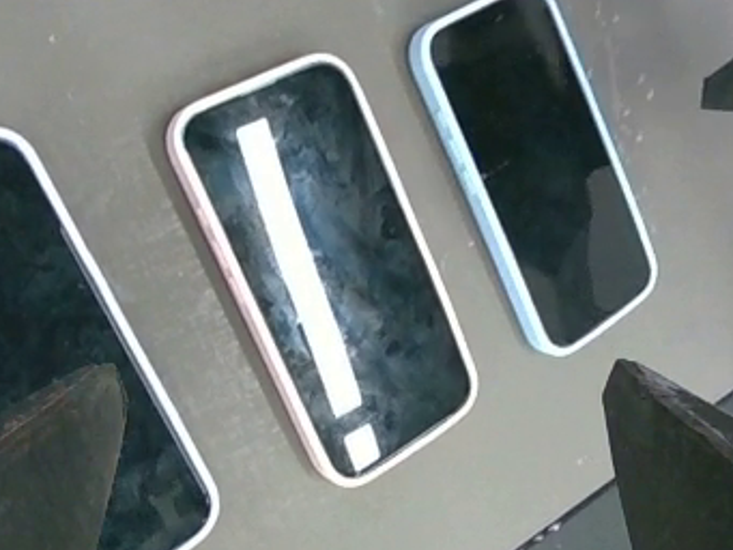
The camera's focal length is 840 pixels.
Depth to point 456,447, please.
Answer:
Estimated at 34.7 cm.
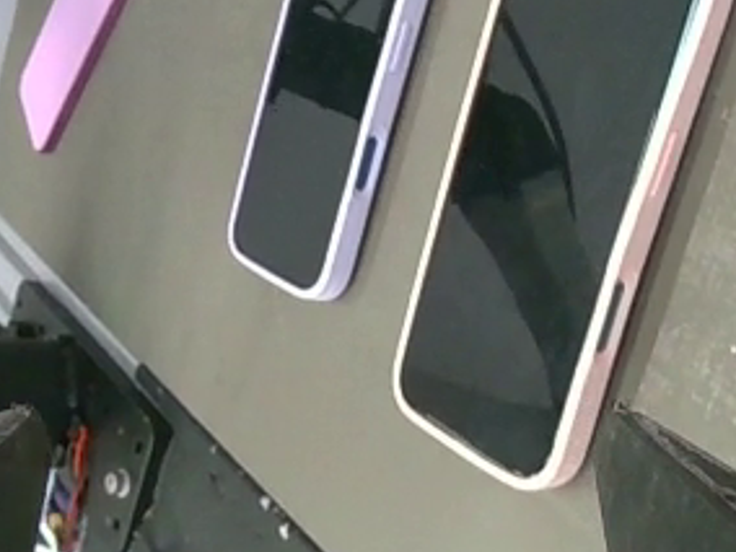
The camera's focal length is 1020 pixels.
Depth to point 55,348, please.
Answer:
Estimated at 50.9 cm.
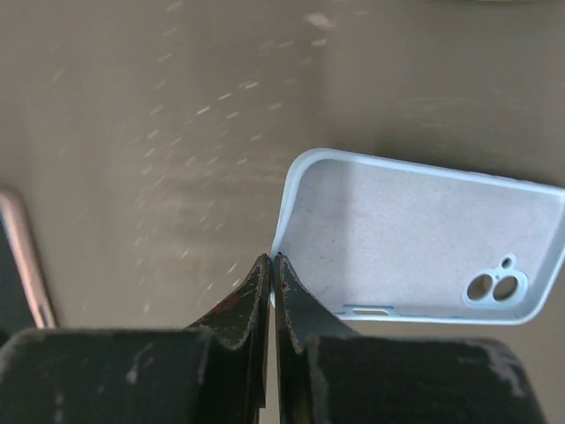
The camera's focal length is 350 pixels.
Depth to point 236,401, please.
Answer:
Estimated at 5.4 cm.
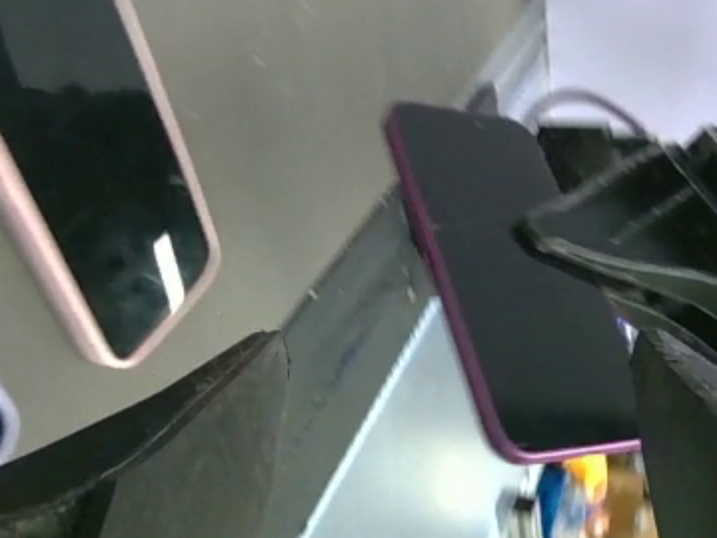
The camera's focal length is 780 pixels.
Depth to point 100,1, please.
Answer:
Estimated at 27.9 cm.
